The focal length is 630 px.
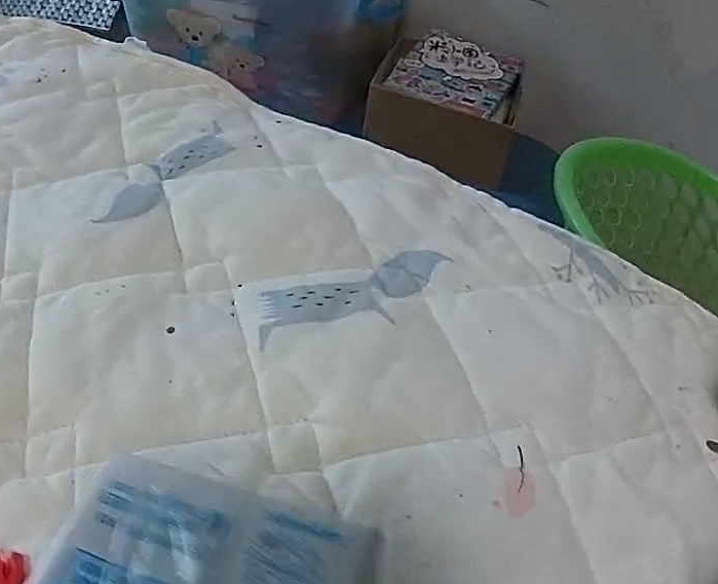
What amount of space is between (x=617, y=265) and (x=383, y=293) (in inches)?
4.88

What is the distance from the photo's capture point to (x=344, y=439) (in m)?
0.187

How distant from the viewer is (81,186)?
0.868ft

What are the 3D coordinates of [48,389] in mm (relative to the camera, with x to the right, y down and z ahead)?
(-98, 29, 182)

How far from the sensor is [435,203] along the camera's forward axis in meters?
0.289

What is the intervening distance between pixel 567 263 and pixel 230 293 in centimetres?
14.9

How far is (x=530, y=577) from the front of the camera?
16.5 centimetres

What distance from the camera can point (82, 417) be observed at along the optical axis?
0.176 meters

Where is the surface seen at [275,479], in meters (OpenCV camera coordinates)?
(-0.023, 0.053, 0.172)

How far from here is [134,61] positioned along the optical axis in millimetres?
346

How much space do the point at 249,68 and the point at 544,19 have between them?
487 millimetres

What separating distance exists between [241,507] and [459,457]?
0.091 meters

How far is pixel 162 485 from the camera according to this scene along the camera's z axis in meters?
0.119

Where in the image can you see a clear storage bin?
[264,12]

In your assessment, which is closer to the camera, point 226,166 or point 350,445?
point 350,445

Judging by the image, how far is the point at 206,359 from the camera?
0.201 meters

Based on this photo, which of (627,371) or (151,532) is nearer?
(151,532)

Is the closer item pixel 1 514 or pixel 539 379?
pixel 1 514
